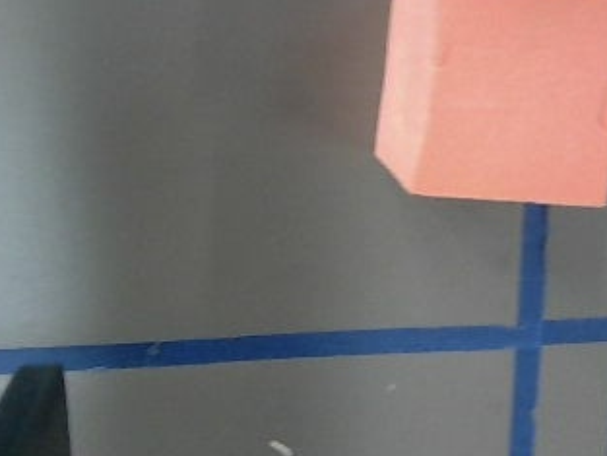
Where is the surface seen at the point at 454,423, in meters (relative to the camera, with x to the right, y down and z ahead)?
(0.057, 0.074, 0.352)

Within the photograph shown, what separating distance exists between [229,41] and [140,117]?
40 mm

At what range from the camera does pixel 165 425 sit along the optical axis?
0.341m

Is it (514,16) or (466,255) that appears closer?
(514,16)

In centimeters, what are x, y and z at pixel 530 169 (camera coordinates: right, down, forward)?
(6.6, -1.7, 26.6)

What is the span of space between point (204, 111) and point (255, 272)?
0.201 feet

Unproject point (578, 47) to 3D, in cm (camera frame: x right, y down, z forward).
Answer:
(7.8, -5.1, 25.7)

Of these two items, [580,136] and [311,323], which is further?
[311,323]

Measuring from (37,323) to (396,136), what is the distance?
14.4 cm

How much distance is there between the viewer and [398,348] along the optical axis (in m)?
0.341

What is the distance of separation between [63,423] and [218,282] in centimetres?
18.4

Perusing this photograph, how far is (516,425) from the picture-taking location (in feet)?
1.166

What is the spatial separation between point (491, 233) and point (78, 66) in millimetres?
158

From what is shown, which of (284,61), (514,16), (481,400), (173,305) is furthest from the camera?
(481,400)

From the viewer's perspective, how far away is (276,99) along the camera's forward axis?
311 millimetres

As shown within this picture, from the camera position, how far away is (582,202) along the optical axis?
0.886 ft

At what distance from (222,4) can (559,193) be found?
0.125 metres

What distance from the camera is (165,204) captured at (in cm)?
31.7

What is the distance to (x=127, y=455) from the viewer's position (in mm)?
343

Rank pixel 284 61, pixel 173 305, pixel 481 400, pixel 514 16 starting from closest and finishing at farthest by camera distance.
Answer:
1. pixel 514 16
2. pixel 284 61
3. pixel 173 305
4. pixel 481 400

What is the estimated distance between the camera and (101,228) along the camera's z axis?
0.317m

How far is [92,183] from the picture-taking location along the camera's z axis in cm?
31.3

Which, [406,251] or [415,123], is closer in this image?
[415,123]
